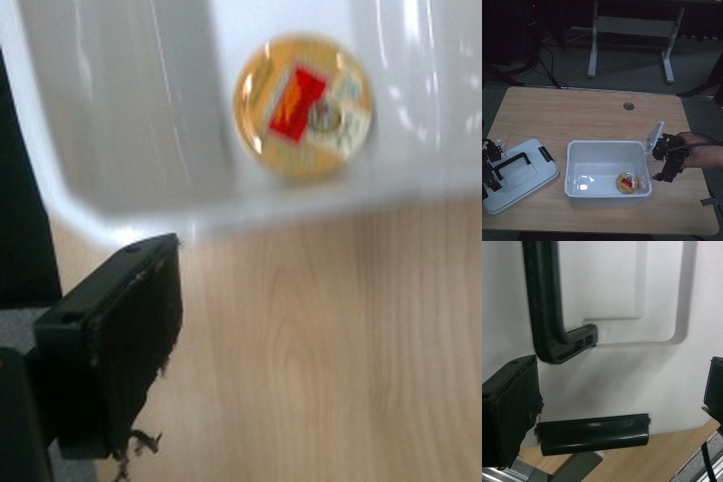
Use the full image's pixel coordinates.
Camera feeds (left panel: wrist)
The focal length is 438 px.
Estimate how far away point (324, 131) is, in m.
0.230
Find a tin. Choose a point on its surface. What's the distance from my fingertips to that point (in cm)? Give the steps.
Where the fingertips would meet: pixel (341, 266), depth ≈ 11.2 cm
Tin: pixel (304, 107), depth ≈ 22.6 cm
Forward = object depth − fingertip depth = 22.6 − 11.2 = 11.4 cm
Right of the fingertips ≈ -1.0 cm
Down from the fingertips ≈ -7.5 cm
Distance = √(forward² + right² + down²) = √(11.4² + (-1.0)² + (-7.5)²) = 13.7 cm
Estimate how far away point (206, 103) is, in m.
0.241
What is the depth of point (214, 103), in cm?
24.1
